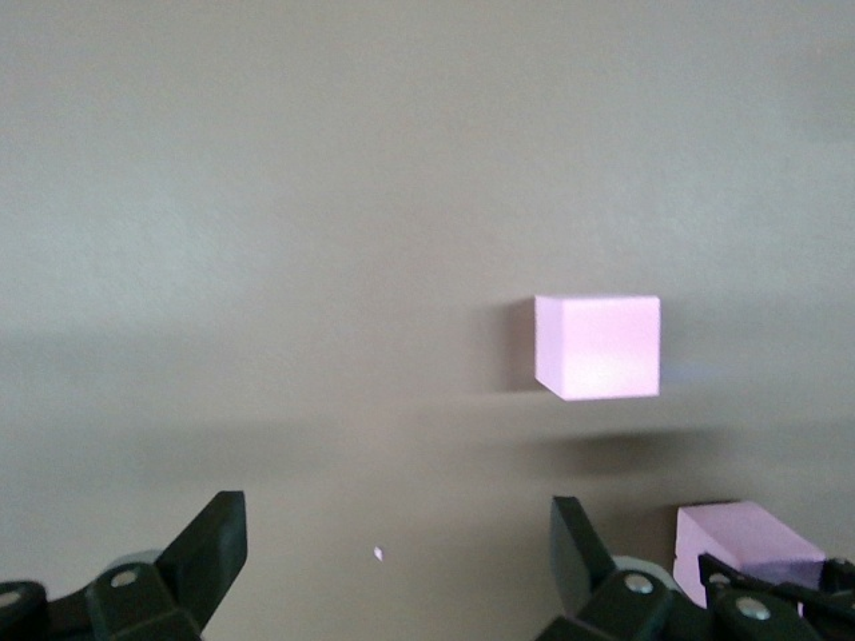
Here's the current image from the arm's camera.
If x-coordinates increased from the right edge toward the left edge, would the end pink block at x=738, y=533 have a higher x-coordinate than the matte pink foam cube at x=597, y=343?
No
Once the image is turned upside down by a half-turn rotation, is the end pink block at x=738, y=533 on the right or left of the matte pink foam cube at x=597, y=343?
Left
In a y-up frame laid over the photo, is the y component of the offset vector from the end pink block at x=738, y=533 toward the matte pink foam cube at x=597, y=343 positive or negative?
Positive
